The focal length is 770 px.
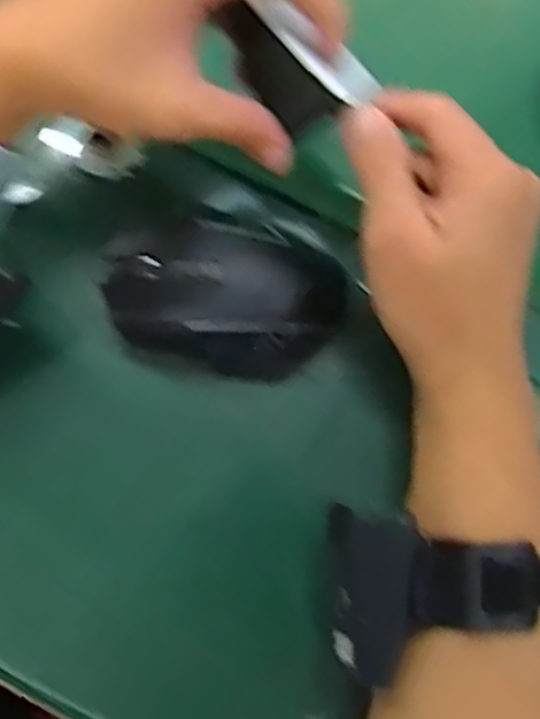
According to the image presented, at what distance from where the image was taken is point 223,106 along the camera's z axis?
12.66 inches

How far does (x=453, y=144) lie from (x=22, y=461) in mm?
342

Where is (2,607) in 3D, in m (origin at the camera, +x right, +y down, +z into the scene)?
(-0.169, 0.157, 0.485)

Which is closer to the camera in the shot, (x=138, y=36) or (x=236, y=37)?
(x=138, y=36)

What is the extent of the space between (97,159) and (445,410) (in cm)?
21.5

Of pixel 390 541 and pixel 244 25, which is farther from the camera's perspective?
pixel 244 25

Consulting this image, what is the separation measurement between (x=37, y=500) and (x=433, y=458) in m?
0.287

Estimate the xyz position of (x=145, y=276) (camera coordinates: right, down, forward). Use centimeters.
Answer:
(-5.9, -3.9, 36.4)

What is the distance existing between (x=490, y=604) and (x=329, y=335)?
0.142 m

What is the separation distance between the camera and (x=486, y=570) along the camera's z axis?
12.30 inches

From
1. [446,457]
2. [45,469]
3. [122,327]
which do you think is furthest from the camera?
[45,469]

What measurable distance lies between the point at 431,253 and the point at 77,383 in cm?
28.9

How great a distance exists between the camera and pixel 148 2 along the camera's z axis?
11.39 inches

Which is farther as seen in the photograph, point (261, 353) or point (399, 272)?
point (261, 353)

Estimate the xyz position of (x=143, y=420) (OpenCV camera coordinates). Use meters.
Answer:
(-0.085, 0.041, 0.512)

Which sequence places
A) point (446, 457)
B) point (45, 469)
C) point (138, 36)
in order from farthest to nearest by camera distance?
1. point (45, 469)
2. point (446, 457)
3. point (138, 36)

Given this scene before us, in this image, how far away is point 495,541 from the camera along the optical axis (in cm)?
31.9

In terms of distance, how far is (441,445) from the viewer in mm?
330

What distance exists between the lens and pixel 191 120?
1.058 feet

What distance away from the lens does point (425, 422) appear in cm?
33.7

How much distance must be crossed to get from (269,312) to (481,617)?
6.15 inches

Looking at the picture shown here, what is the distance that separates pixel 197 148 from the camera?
15.92 inches

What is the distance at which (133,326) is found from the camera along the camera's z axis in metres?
0.367
